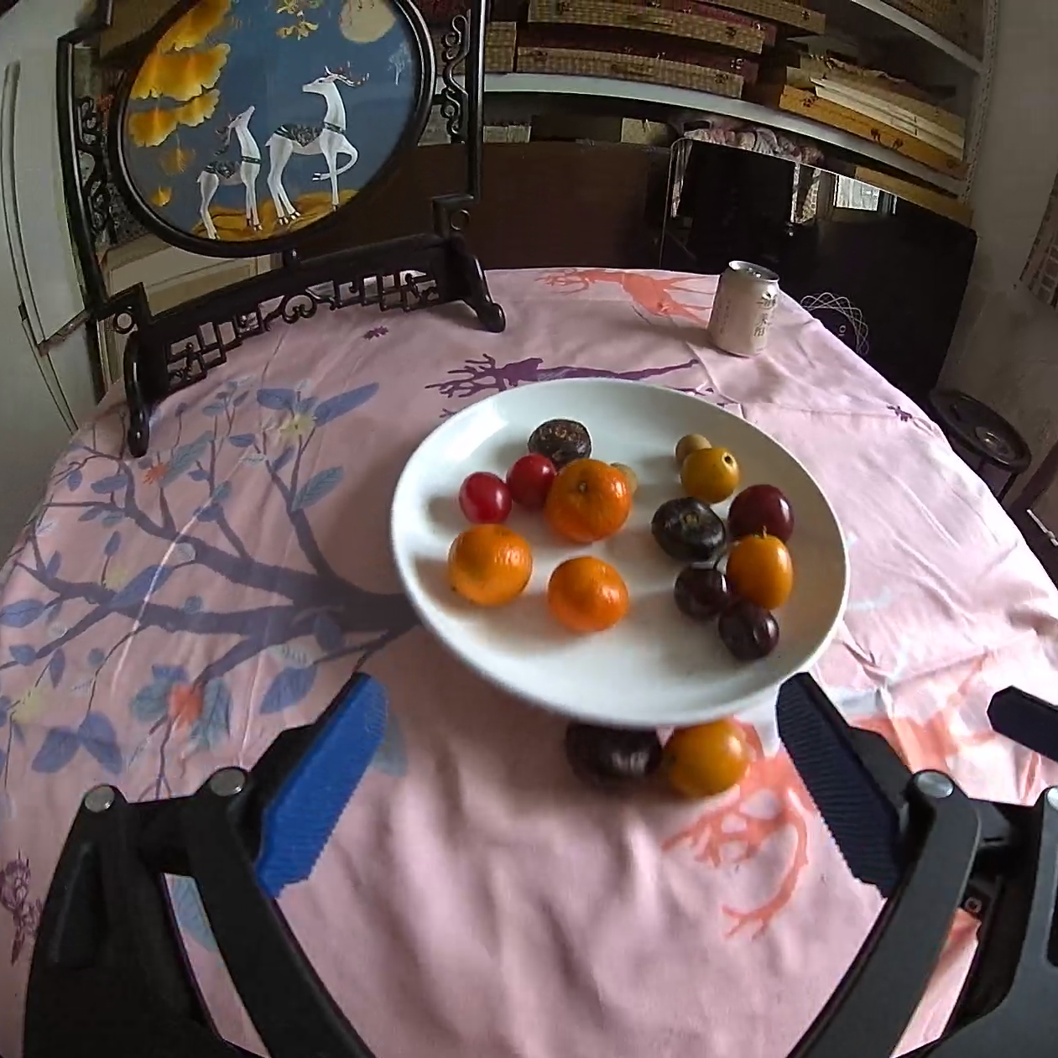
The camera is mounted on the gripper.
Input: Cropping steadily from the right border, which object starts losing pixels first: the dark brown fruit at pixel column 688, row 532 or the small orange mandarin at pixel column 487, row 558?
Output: The dark brown fruit.
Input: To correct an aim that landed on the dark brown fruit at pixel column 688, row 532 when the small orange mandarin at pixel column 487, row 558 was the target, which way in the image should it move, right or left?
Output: Left.
